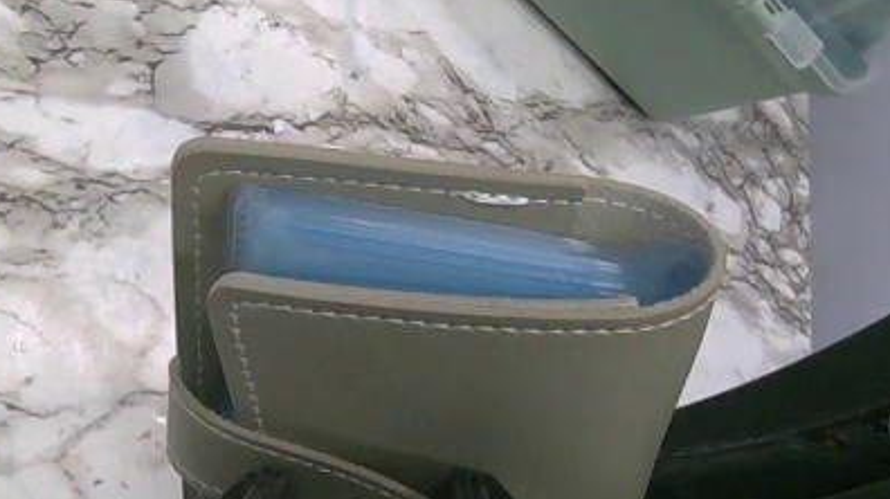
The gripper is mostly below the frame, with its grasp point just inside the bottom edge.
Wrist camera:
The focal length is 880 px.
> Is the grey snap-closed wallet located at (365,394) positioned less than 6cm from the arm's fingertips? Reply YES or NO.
YES
